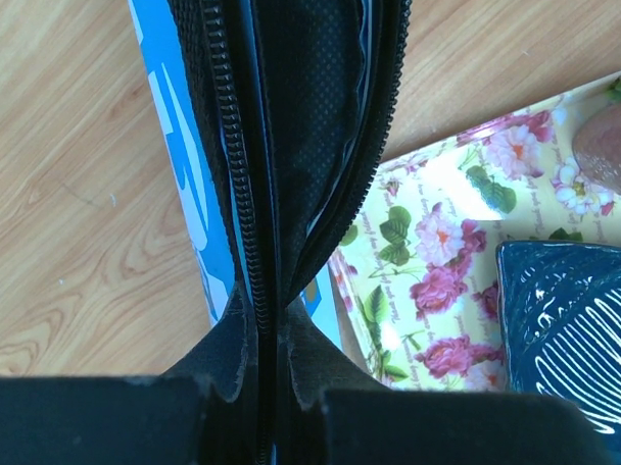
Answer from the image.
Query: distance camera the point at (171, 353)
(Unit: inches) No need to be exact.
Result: Its depth is about 11 inches.
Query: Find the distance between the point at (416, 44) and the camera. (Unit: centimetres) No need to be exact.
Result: I'd say 25 centimetres.
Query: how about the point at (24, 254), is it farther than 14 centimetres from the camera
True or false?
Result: true
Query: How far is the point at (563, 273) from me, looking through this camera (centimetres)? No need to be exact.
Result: I'd estimate 26 centimetres.
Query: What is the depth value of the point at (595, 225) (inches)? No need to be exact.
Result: I'd say 11 inches.
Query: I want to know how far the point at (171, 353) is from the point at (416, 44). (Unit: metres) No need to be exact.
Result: I'd say 0.24 metres.
